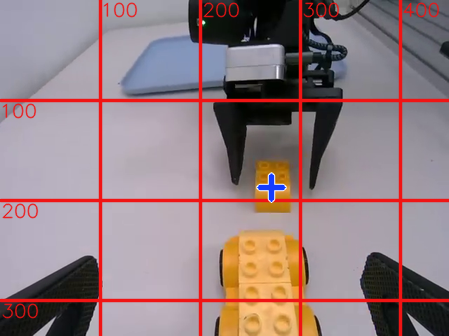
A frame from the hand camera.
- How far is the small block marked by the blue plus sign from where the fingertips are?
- I'd put it at 15.6 cm.
